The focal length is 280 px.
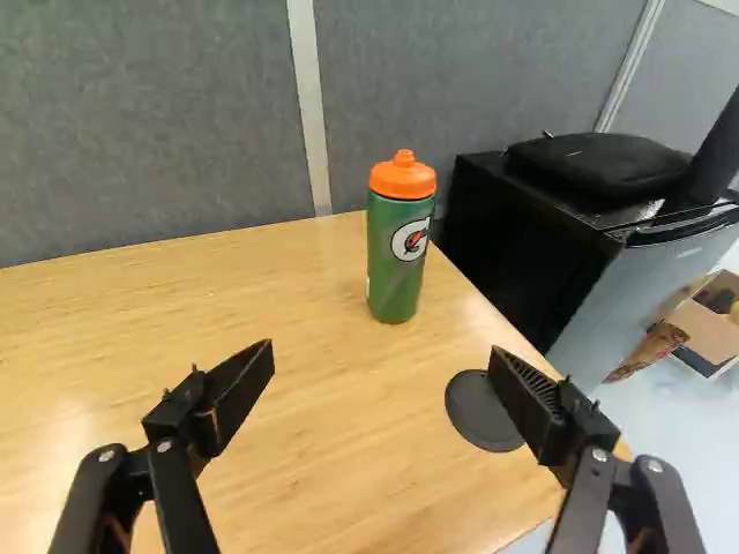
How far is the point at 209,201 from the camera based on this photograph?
560mm

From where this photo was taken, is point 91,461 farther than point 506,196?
No

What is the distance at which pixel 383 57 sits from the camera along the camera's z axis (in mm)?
513

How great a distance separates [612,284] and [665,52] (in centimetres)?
81.6

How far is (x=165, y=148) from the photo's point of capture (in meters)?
0.479

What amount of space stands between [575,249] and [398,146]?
0.425 metres

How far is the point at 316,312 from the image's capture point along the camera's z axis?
0.429 meters

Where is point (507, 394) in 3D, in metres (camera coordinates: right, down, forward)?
(0.073, 0.060, 0.157)

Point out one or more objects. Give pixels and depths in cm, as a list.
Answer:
- black bag (612,165): 50.4 cm
- green bottle (394,287): 35.5 cm
- wooden desk (139,300): 42.4 cm
- flat black disc (482,410): 31.9 cm

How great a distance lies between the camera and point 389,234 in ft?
0.982

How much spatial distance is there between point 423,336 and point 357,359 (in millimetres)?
100

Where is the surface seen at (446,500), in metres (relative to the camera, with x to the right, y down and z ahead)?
(0.063, 0.198, 0.255)

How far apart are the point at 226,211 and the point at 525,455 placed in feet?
2.155

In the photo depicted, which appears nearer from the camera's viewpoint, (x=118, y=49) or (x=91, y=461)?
(x=91, y=461)

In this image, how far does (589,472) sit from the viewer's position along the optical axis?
97mm

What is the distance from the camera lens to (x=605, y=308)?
52.4 centimetres

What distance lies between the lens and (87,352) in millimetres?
356

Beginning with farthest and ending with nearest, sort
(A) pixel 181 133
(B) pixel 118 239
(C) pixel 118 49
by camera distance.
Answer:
(B) pixel 118 239
(A) pixel 181 133
(C) pixel 118 49
